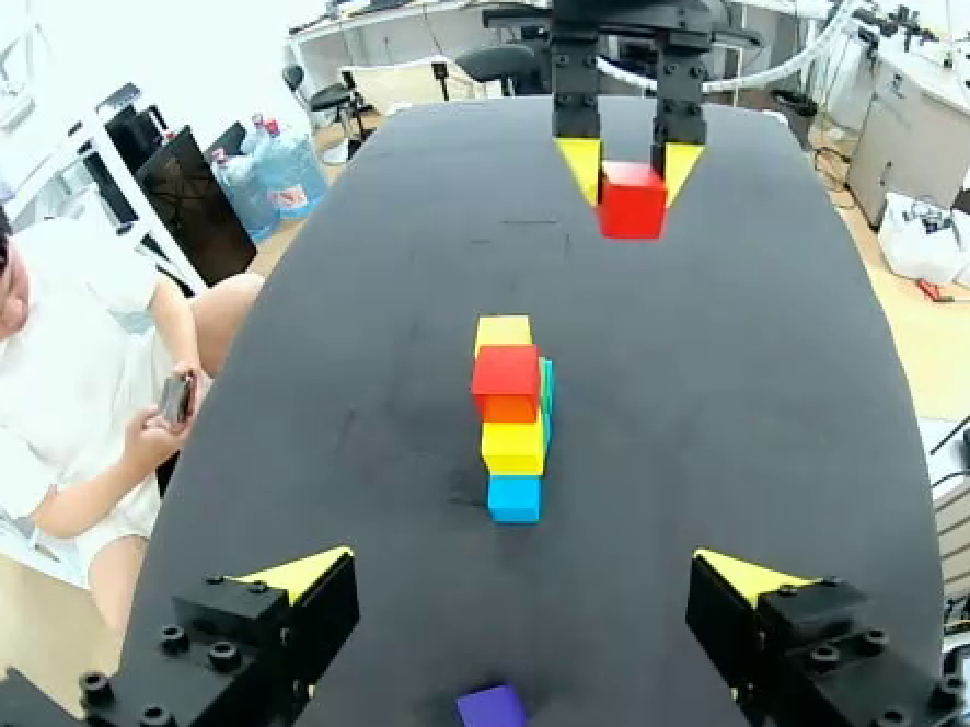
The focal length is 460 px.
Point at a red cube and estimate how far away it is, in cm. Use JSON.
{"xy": [506, 384], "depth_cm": 22.4}
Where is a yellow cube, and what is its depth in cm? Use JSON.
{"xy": [511, 445], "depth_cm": 23.8}
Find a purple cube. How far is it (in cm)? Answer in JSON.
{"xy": [491, 712], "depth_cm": 21.2}
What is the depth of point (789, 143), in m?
0.55
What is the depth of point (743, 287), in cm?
39.6
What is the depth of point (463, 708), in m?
0.21
